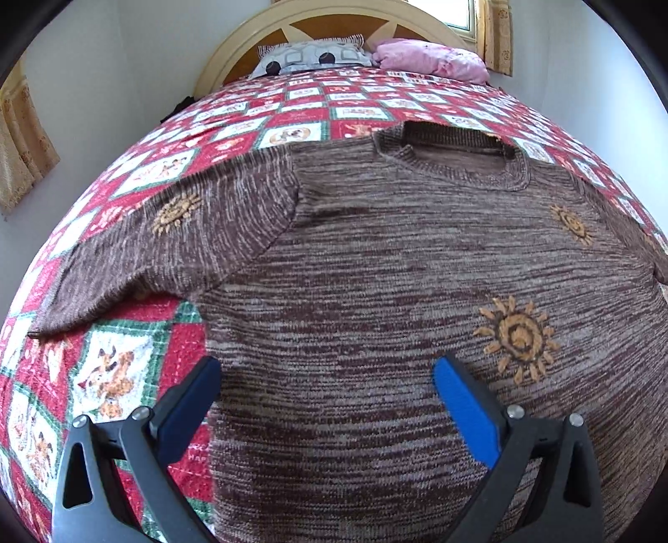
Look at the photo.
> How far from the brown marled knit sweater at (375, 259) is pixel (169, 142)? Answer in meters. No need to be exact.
0.51 meters
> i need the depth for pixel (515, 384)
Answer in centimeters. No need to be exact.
9 centimeters
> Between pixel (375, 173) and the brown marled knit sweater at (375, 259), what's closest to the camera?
the brown marled knit sweater at (375, 259)
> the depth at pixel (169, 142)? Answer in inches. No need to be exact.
15 inches
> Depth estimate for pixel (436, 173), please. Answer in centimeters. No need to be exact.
20 centimeters
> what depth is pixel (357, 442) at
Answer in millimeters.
89 millimeters
